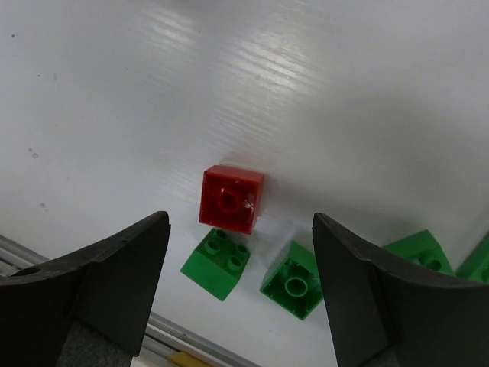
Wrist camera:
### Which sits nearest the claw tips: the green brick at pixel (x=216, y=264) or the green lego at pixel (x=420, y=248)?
The green brick.

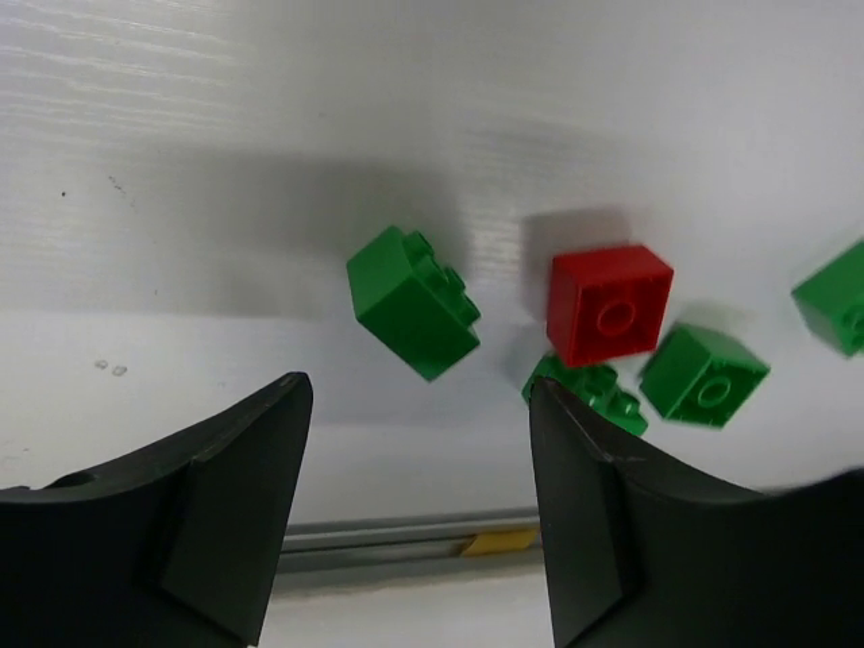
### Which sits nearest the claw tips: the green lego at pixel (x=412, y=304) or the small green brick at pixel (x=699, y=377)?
The green lego.

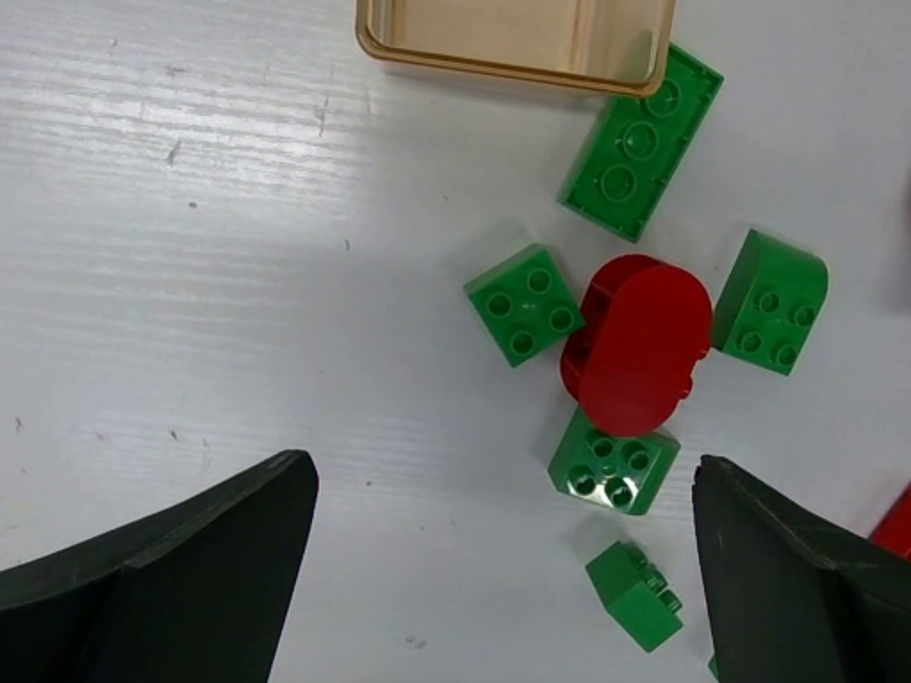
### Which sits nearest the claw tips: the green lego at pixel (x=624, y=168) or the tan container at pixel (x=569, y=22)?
The green lego.

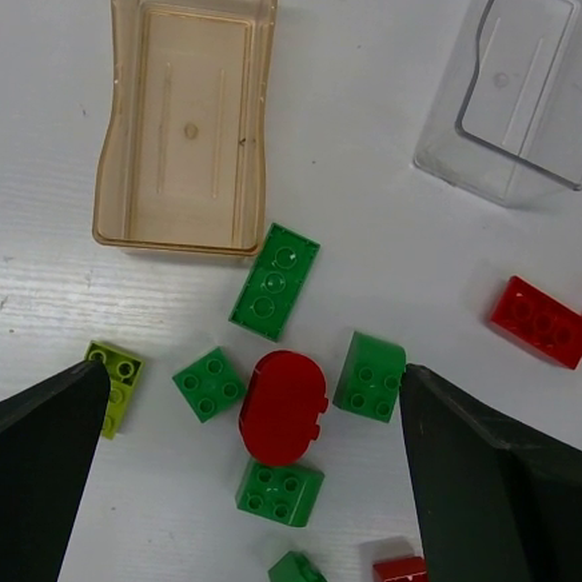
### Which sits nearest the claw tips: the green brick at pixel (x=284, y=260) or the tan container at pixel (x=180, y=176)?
The green brick.

